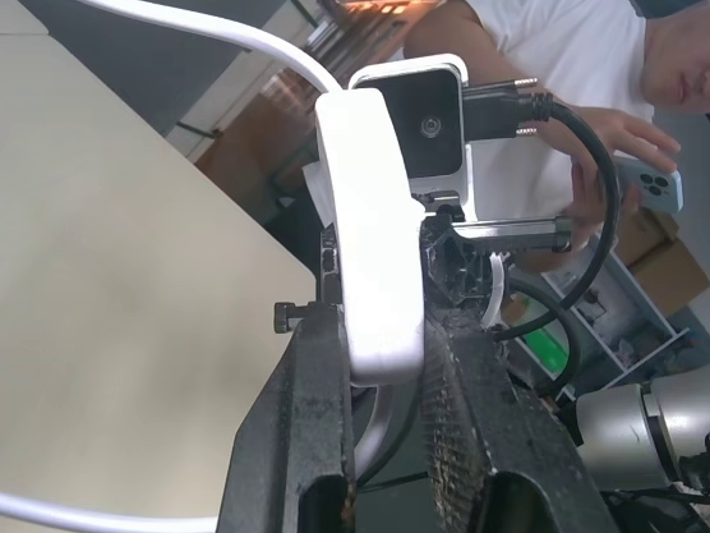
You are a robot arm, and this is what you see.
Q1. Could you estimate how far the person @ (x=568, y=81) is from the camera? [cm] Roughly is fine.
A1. about 83 cm

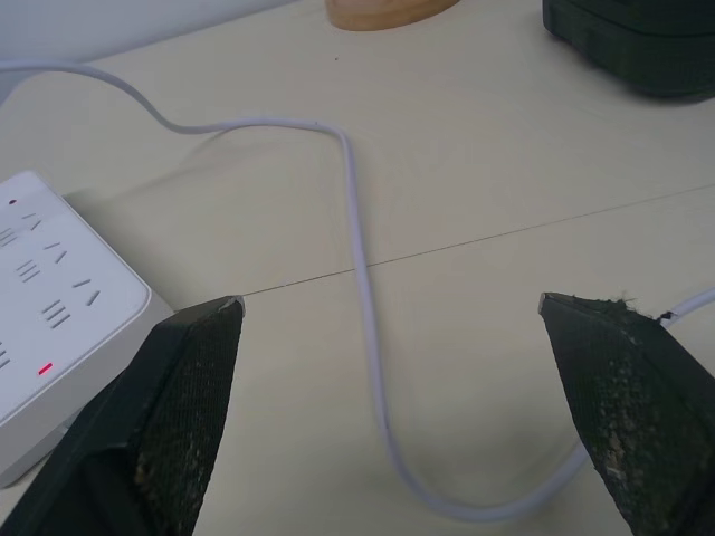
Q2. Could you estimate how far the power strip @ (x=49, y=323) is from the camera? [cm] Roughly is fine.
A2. about 17 cm

